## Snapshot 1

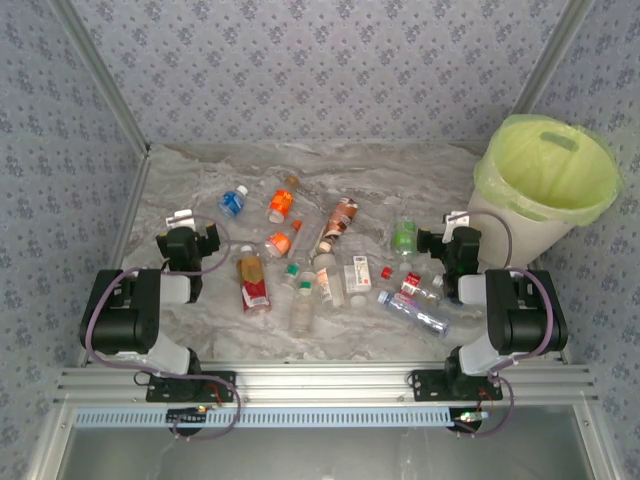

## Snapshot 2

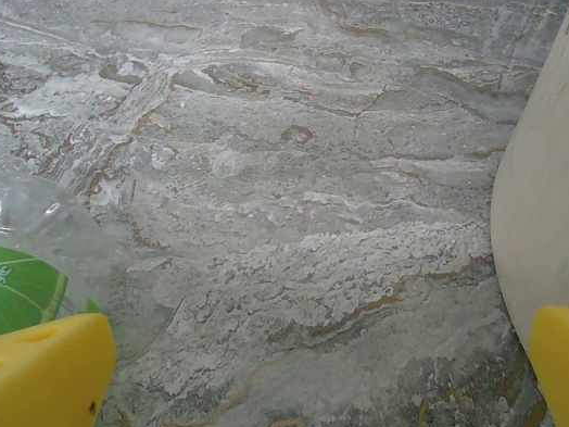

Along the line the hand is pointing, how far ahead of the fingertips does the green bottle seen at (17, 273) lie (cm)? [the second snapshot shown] 1.5
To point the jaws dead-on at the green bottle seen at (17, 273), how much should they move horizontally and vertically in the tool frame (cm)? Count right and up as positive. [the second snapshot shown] -7.6, +0.4
